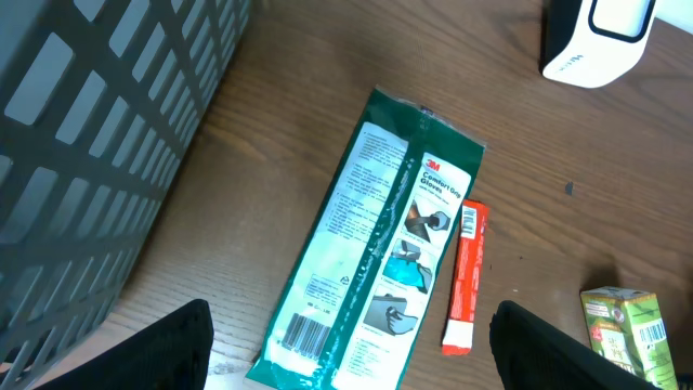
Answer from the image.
1. If this photo were printed on thin paper and viewed from the front, which side would the small carton located at (622, 309) be on, left or right? Format: JSON
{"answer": "right"}
2. Would a small pan to the left move the small carton located at (622, 309) closer to the edge of the picture? Format: JSON
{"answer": "yes"}
3. Which half, top or bottom, does the orange packet located at (474, 210) occupy after the frame is given a three-quarter turn clockwise? Format: JSON
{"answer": "top"}
